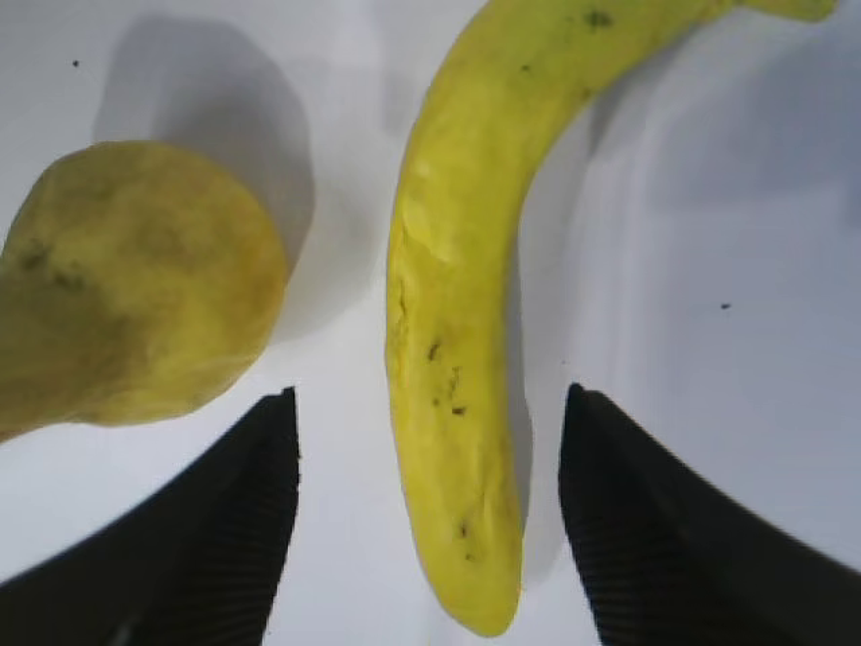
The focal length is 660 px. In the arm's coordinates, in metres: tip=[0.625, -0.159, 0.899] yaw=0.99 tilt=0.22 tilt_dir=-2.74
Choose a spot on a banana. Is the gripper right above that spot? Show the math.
Banana: pixel (452, 364)
Going straight down, the gripper lands at: (453, 355)
Offset right in the image ≈ 0.000 m
Offset up in the image ≈ -0.002 m
Image right, in the arm's axes = (cos(yaw), sin(yaw)) = (cos(0.99), sin(0.99)) = (0.549, 0.836)
Image up, in the arm's axes = (-sin(yaw), cos(yaw)) = (-0.836, 0.549)
Move = offset right × image right + offset up × image up = 0.000 × (0.549, 0.836) + (-0.002) × (-0.836, 0.549) = (0.002, -0.001) m
Goal = tip + move = (0.625, -0.159) + (0.002, -0.001) = (0.627, -0.160) m
Distance to move = √(0.002² + (-0.001)²) = 0.002 m
Lined up (within 0.02 m)? 0.002 < 0.02, so yes
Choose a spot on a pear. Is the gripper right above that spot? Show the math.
Pear: pixel (133, 308)
Going straight down, the gripper lands at: (453, 355)
Offset right in the image ≈ -0.066 m
Offset up in the image ≈ 0.015 m
Image right, in the arm's axes = (cos(yaw), sin(yaw)) = (cos(0.99), sin(0.99)) = (0.549, 0.836)
Image up, in the arm's axes = (-sin(yaw), cos(yaw)) = (-0.836, 0.549)
Move = offset right × image right + offset up × image up = -0.066 × (0.549, 0.836) + 0.015 × (-0.836, 0.549) = (-0.049, -0.047) m
Goal = tip + move = (0.625, -0.159) + (-0.049, -0.047) = (0.576, -0.206) m
Distance to move = √((-0.049)² + (-0.047)²) = 0.068 m
Lined up (within 0.02 m)? 0.068 ≥ 0.02, so no
